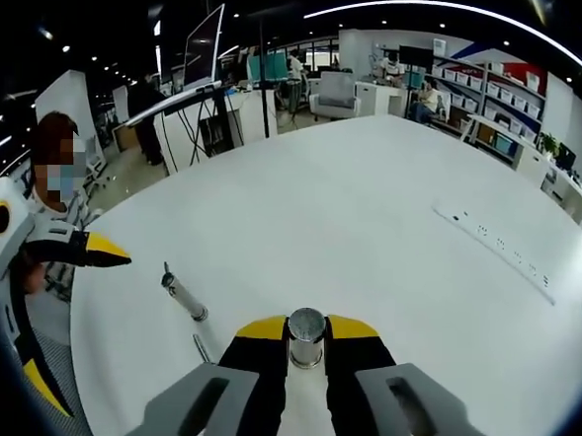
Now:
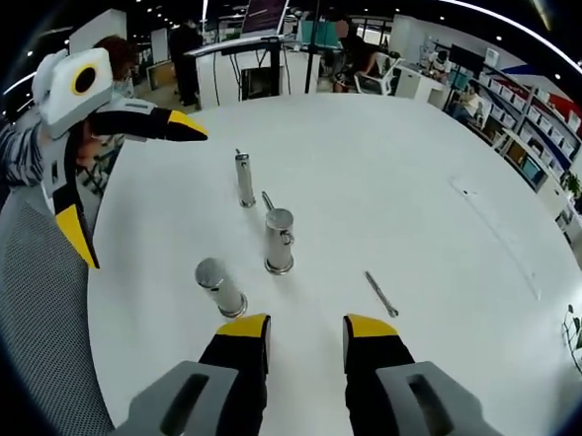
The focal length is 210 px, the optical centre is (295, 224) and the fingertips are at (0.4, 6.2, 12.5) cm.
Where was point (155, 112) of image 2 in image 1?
[73, 239]
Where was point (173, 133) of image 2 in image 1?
[97, 259]
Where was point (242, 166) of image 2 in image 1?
[171, 290]
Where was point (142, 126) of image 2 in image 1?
[67, 254]
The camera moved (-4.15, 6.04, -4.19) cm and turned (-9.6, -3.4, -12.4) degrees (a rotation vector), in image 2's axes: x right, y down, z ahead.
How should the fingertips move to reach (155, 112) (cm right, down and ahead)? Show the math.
In image 1: (73, 239)
Lens distortion: too large to triangulate
Estimated depth ≈ 15.7 cm
Right of the camera ≈ -14.5 cm
Down from the camera ≈ -11.6 cm
Offset = (right, down, depth) − fingertips = (-14.5, -11.6, 15.7) − (0.4, 6.2, 12.5) = (-14.9, -17.8, 3.2) cm
Between the fingers? no
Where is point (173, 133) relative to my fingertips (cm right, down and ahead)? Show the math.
In image 1: (97, 259)
Lens distortion: too large to triangulate
Estimated depth ≈ 17.5 cm
Right of the camera ≈ -12.6 cm
Down from the camera ≈ -9.5 cm
Offset = (right, down, depth) − fingertips = (-12.6, -9.5, 17.5) − (0.4, 6.2, 12.5) = (-13.0, -15.7, 5.0) cm
Between the fingers? no
